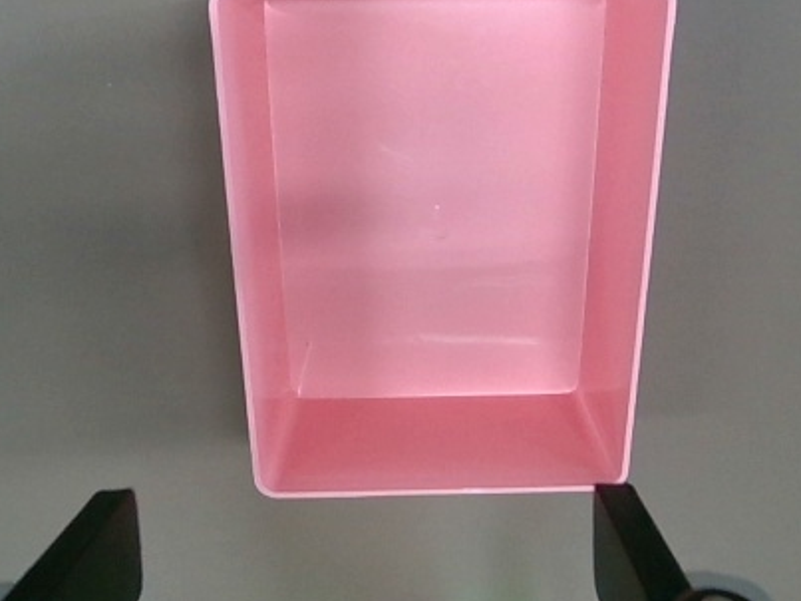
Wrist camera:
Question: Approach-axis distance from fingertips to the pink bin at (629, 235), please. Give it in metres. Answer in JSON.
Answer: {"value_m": 0.306}

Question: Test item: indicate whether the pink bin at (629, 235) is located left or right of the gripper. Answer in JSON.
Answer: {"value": "right"}

